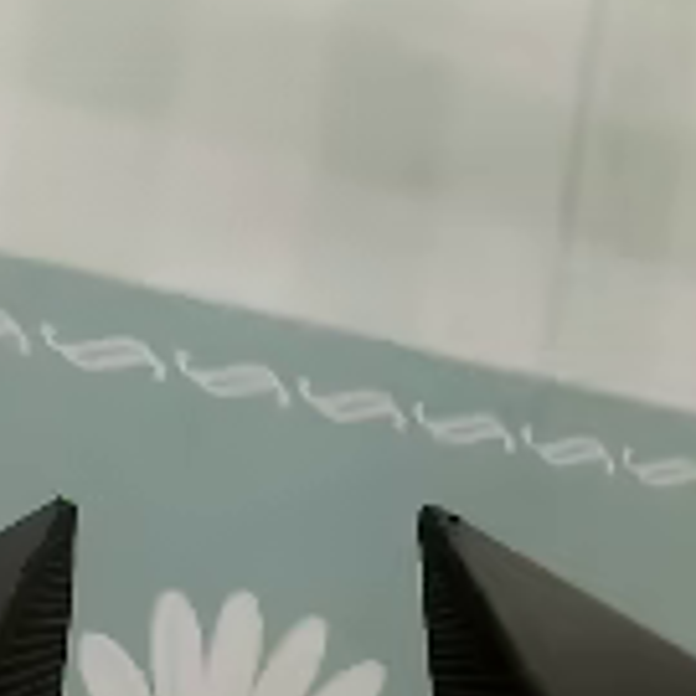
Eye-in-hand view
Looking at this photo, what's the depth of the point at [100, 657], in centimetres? 30.9 centimetres
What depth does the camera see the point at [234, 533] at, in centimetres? 32.4 centimetres
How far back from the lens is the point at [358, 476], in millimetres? 339 millimetres
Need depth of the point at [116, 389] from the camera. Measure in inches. 12.3 inches
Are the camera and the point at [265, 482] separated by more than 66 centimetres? no
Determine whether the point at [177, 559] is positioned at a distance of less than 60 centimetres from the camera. yes
